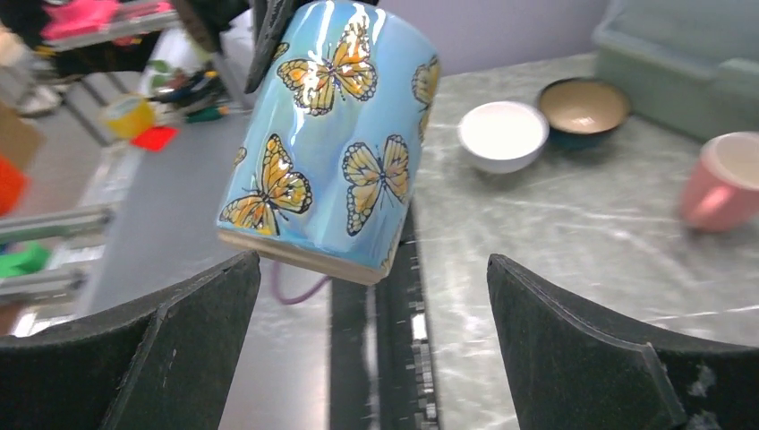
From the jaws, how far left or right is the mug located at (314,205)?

2.2 cm left

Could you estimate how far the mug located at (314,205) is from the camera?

14.9 cm

